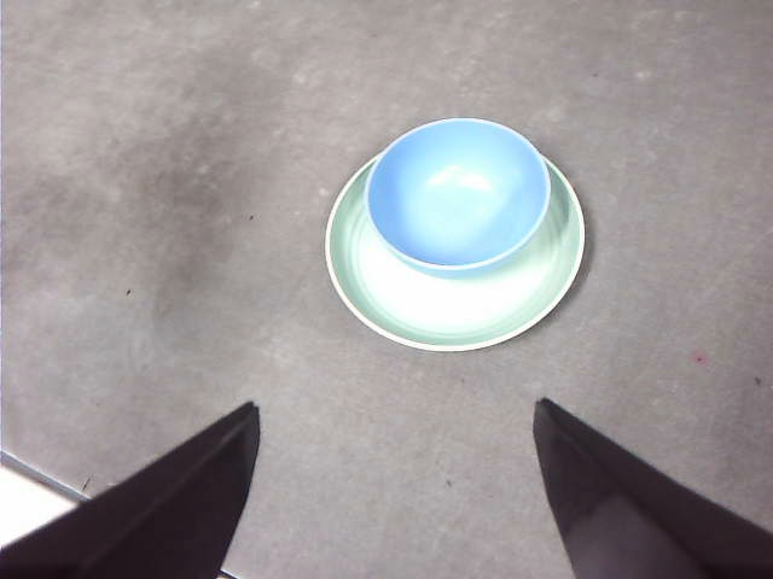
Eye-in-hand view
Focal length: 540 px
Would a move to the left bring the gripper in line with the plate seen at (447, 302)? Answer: No.
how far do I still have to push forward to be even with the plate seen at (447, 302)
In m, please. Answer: 0.288
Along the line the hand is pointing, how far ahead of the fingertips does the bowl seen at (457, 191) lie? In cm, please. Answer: 36.3
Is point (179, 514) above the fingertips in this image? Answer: No.
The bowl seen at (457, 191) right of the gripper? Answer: Yes.
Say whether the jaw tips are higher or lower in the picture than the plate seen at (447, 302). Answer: Lower.
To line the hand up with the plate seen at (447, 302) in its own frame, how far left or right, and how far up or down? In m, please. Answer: 0.040 right and 0.092 down
